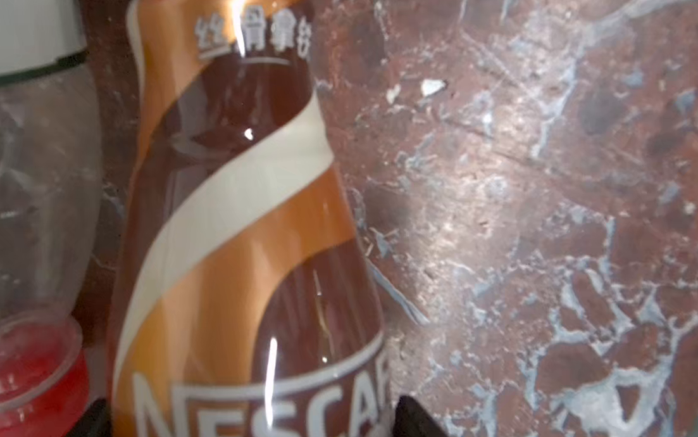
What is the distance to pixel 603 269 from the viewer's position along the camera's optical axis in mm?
124

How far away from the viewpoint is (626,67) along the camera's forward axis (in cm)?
10.9

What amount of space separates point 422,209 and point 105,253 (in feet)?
0.293

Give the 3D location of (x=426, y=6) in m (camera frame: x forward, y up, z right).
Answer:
(0.102, 0.046, 0.017)

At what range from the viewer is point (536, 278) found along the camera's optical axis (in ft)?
0.406

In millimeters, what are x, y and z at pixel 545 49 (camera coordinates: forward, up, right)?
(107, 37, 43)

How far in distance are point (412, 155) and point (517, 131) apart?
0.024 meters

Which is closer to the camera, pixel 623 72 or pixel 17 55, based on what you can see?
pixel 17 55

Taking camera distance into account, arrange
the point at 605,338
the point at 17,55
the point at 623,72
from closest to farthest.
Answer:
1. the point at 17,55
2. the point at 623,72
3. the point at 605,338

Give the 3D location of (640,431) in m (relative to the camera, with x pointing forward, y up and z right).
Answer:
(0.139, -0.052, 0.075)

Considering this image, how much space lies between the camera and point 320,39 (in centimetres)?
10.1

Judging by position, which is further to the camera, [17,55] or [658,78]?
[658,78]

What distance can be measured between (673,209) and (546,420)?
0.199 feet

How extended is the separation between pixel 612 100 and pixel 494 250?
4.1cm

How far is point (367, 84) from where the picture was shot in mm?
106

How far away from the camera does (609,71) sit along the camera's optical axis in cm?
10.9

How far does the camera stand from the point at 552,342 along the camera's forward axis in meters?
0.129

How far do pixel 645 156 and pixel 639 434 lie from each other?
7.2cm

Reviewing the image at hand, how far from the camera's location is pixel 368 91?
10.6cm

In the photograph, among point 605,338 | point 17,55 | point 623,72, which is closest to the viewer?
point 17,55

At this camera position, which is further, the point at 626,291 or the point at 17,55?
the point at 626,291

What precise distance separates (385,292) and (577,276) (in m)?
0.047

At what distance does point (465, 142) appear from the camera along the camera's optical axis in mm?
112
